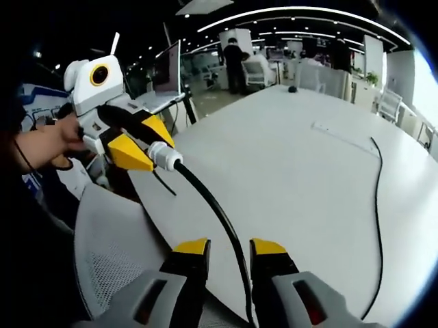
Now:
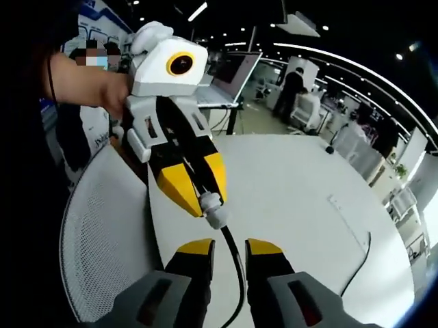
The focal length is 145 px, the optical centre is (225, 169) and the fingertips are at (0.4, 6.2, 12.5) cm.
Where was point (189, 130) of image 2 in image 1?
[125, 113]
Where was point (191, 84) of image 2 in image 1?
[117, 84]
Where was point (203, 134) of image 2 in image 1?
[138, 110]
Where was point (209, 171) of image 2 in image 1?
[149, 129]
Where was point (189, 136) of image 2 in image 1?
[127, 118]
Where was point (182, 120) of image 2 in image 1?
[119, 110]
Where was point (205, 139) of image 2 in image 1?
[141, 112]
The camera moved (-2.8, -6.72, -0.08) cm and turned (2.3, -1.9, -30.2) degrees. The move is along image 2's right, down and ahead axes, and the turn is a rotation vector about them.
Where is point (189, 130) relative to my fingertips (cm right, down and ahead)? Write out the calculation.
In image 1: (125, 113)
Lens distortion: too large to triangulate
Estimated depth ≈ 14.3 cm
Right of the camera ≈ -3.7 cm
Down from the camera ≈ -4.1 cm
Offset = (right, down, depth) - fingertips = (-3.7, -4.1, 14.3) - (0.4, 6.2, 12.5) = (-4.1, -10.3, 1.8) cm
Between the fingers? no
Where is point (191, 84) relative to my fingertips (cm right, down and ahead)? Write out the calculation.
In image 1: (117, 84)
Lens distortion: too large to triangulate
Estimated depth ≈ 13.8 cm
Right of the camera ≈ -3.7 cm
Down from the camera ≈ -9.5 cm
Offset = (right, down, depth) - fingertips = (-3.7, -9.5, 13.8) - (0.4, 6.2, 12.5) = (-4.1, -15.7, 1.3) cm
Between the fingers? no
